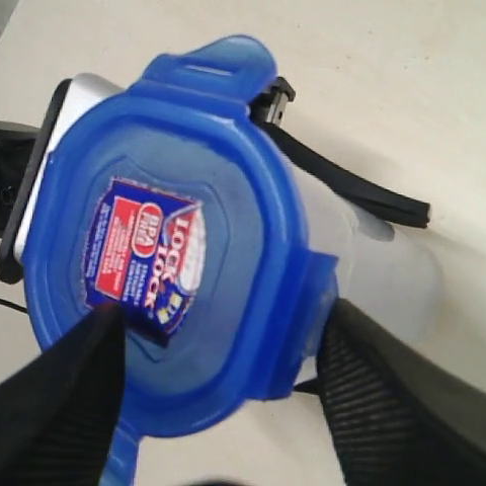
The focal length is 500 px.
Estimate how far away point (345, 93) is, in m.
0.270
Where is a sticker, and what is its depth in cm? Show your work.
Pixel: (146, 243)
Endpoints: (130, 307), (163, 192)
Size in pixels = sqrt((163 - 130)^2 + (307 - 192)^2) = 120 px
Real size ≈ 2.7 cm
Depth = focal length * real size / size in pixels = 500 * 2.7 / 120 = 11.2 cm
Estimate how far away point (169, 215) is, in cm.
10.9
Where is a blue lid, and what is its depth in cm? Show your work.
Pixel: (170, 215)
Endpoints: (123, 93), (222, 417)
Size in pixels = sqrt((222 - 123)^2 + (417 - 93)^2) = 339 px
Real size ≈ 7.6 cm
Depth = focal length * real size / size in pixels = 500 * 7.6 / 339 = 11.2 cm
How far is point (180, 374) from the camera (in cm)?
10.2
